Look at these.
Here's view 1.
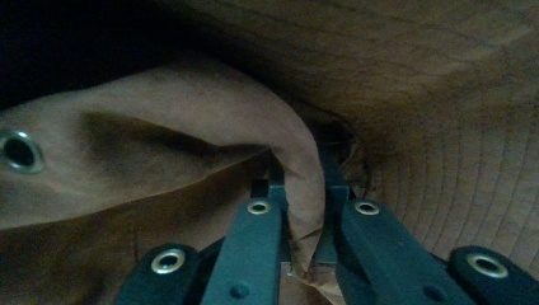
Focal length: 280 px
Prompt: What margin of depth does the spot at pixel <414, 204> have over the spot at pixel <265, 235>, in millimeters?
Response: Approx. 72 millimeters

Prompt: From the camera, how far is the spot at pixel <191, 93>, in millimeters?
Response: Approx. 71 millimeters

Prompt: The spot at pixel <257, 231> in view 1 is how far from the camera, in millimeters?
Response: Approx. 68 millimeters

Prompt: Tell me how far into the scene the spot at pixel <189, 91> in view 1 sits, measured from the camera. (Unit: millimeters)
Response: Approx. 71 millimeters

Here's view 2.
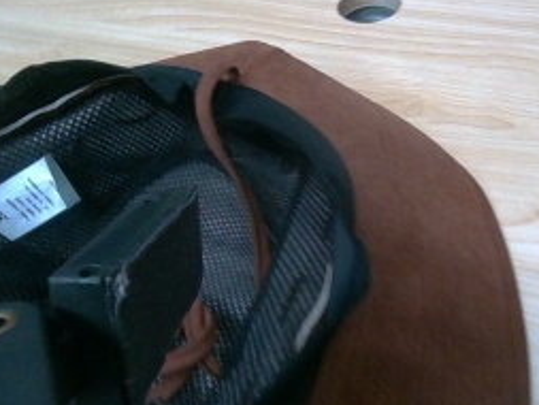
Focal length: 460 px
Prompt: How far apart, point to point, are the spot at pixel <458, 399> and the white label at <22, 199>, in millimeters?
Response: Approx. 215 millimeters

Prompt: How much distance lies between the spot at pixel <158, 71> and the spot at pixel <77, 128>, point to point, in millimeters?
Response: Approx. 49 millimeters

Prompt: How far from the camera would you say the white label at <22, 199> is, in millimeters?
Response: Approx. 236 millimeters

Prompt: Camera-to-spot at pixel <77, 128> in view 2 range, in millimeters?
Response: Approx. 239 millimeters

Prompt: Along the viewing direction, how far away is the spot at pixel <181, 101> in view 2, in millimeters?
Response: Approx. 237 millimeters

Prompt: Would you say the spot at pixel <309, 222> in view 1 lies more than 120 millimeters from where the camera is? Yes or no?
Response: No

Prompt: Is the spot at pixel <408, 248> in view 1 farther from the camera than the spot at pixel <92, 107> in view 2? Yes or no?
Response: No

